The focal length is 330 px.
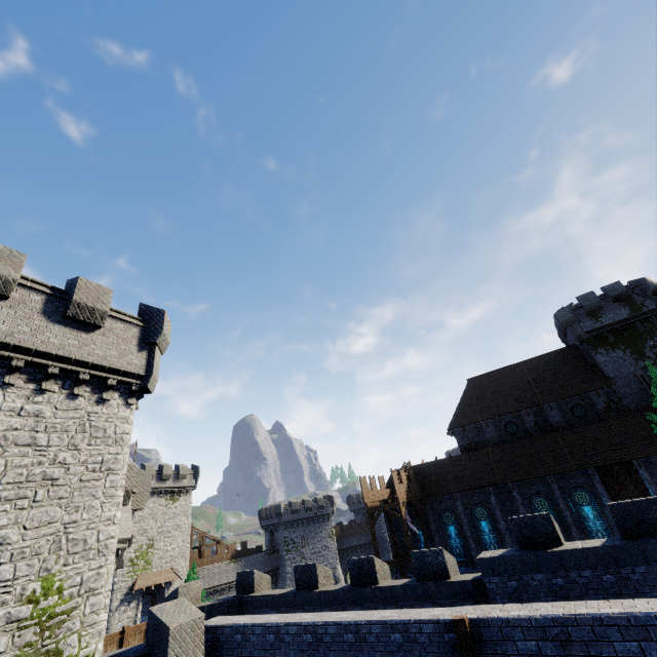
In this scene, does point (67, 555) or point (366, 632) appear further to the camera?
point (67, 555)

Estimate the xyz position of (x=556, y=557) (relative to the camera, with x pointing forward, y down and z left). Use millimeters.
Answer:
(10289, 7186, -7154)

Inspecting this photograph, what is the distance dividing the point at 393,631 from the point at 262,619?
5205 mm

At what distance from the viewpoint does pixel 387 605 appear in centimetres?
1268

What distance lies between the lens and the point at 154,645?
412 inches

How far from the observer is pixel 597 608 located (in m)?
7.29

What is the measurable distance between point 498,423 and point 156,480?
43.5 m

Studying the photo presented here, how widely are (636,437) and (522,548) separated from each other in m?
23.1

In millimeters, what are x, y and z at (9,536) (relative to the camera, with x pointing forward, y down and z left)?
(9562, 6051, 9279)

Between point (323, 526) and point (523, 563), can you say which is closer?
point (523, 563)

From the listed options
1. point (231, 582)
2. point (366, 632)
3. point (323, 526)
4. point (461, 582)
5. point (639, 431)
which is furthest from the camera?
point (323, 526)

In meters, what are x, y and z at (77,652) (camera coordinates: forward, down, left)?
(9.77, 9.63, 7.46)

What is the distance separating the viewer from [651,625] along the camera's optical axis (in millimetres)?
6578

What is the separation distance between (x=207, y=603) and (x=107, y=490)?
9.03 m

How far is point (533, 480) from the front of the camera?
28375 mm

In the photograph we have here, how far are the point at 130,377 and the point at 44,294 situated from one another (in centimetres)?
442

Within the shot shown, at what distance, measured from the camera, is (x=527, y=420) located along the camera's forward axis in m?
32.4

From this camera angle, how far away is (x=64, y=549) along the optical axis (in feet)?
34.2

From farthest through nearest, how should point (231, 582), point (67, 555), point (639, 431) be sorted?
point (231, 582), point (639, 431), point (67, 555)

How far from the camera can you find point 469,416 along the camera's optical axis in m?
35.6

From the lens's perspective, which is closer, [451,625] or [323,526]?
[451,625]

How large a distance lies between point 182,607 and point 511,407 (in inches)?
1282

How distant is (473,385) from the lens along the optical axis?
38625 millimetres
